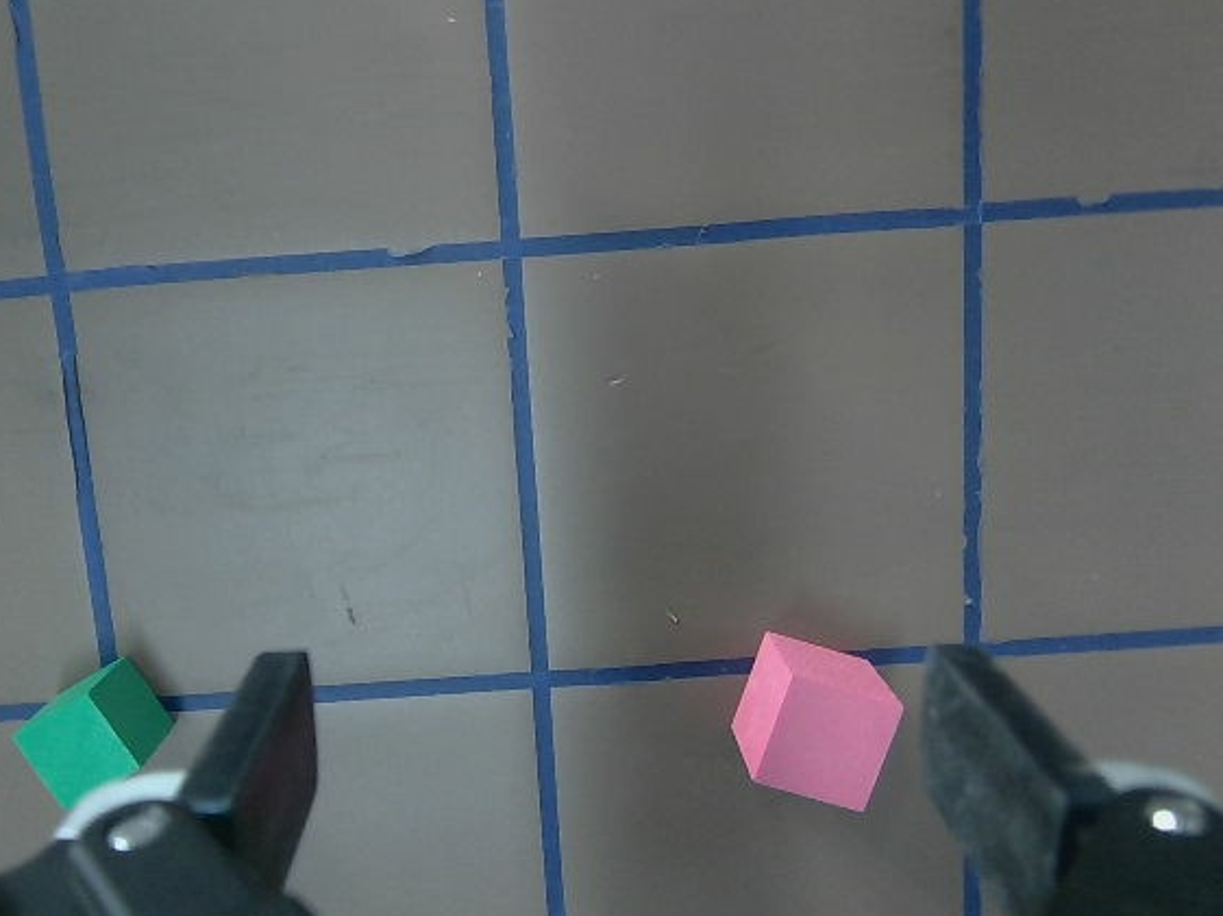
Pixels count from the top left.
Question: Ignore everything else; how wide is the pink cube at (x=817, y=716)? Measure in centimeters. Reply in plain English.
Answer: The breadth of the pink cube at (x=817, y=716) is about 8 cm.

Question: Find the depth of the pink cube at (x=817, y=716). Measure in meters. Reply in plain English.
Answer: The pink cube at (x=817, y=716) sits 0.50 m from the camera.

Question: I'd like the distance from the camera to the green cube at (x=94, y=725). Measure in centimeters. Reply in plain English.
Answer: The camera is separated from the green cube at (x=94, y=725) by 52 cm.

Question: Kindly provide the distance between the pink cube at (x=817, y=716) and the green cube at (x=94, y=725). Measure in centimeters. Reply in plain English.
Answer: The straight-line distance between the pink cube at (x=817, y=716) and the green cube at (x=94, y=725) is 36 cm.

